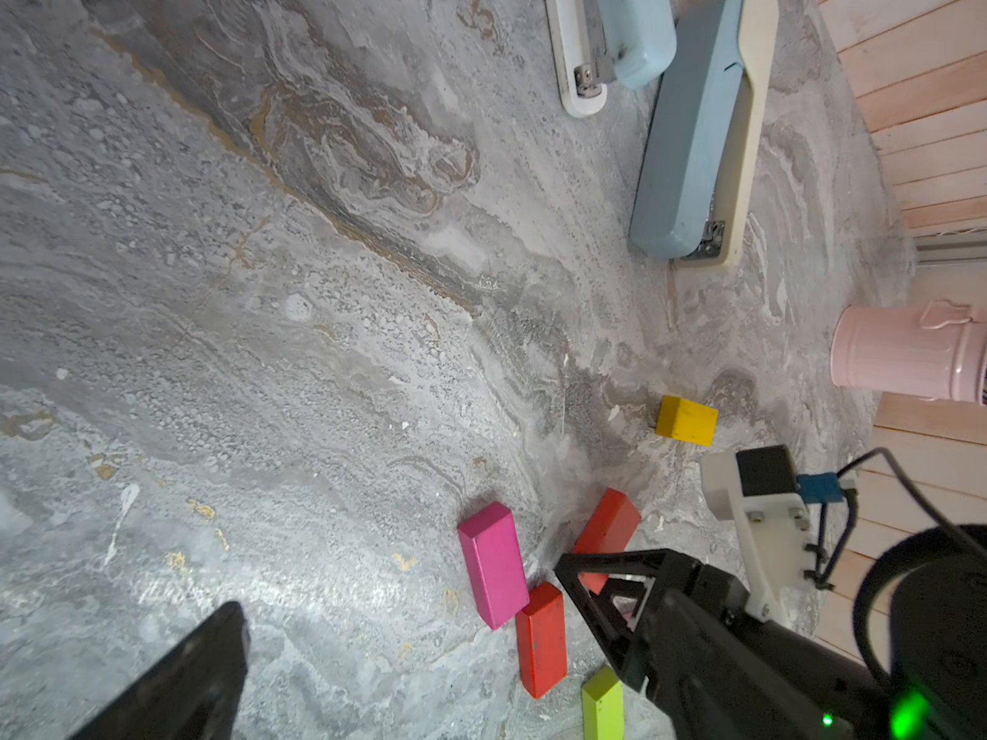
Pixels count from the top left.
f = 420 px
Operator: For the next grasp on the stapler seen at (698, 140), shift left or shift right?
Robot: Right
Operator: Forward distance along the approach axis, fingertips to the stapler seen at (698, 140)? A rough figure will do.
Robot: 20 cm
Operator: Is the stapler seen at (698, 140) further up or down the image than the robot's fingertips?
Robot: Up
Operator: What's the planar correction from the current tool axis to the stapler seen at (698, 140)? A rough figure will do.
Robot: 14 cm right; 9 cm up
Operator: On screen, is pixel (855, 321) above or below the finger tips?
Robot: Above
